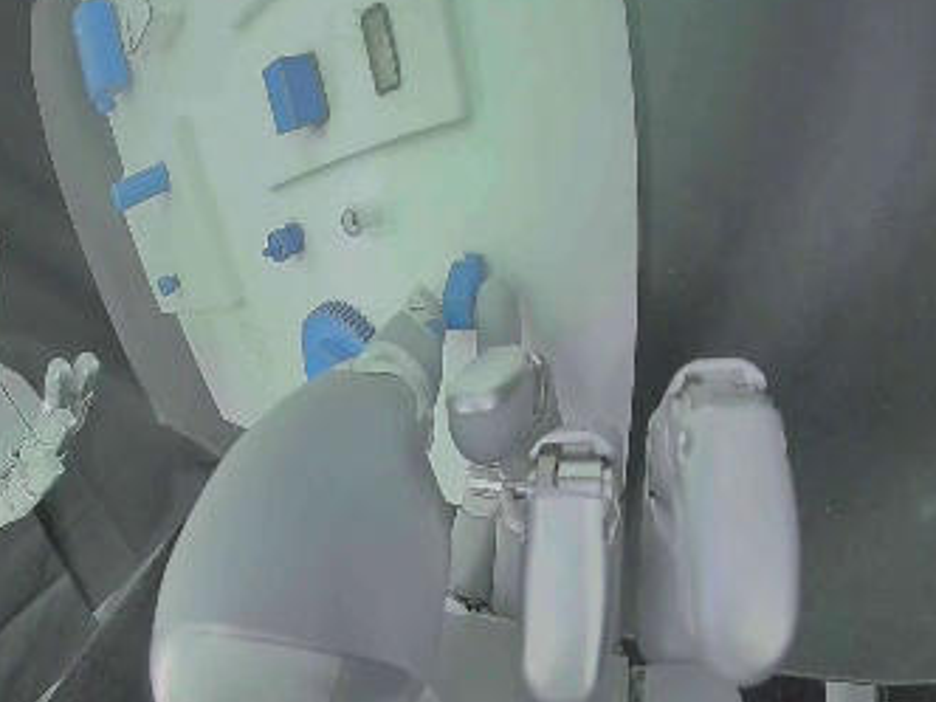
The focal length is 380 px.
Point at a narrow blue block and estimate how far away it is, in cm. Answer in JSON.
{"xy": [294, 88], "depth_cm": 11.9}
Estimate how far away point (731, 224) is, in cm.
9.2
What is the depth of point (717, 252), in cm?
9.9
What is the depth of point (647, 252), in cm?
11.1
